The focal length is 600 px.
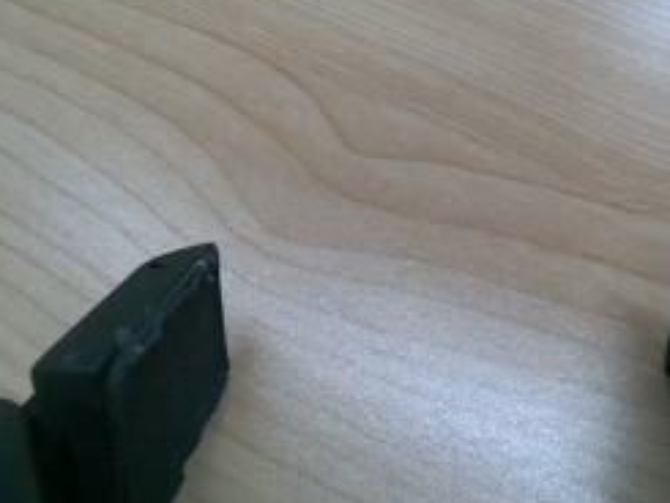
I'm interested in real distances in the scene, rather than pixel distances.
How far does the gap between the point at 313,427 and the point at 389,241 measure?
0.038 metres

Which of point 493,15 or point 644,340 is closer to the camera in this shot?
point 644,340

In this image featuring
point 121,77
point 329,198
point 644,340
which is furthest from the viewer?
point 121,77

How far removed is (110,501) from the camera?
0.065 m

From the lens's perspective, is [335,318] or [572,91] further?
[572,91]

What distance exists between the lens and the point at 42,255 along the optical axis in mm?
121

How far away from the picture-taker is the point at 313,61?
0.459 ft

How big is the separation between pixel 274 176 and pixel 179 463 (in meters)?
0.065

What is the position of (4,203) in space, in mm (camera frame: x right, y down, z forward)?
(-67, -10, 128)

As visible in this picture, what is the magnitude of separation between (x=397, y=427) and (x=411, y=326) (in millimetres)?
18

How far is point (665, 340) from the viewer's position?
0.101m

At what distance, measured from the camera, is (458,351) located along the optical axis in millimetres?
104

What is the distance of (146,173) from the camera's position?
5.06 inches

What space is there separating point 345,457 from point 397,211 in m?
0.048

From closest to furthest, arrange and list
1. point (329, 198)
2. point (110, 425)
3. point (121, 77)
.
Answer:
point (110, 425)
point (329, 198)
point (121, 77)

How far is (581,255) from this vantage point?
11.0cm

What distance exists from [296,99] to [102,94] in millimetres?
44

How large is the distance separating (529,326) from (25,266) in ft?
0.315

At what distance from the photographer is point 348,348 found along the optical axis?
4.18 inches

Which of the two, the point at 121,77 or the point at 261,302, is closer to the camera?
the point at 261,302

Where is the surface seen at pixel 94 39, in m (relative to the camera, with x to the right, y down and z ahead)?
(-0.058, -0.051, 0.149)

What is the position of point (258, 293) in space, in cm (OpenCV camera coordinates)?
(-1.4, 0.8, 11.3)

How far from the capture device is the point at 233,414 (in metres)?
0.103
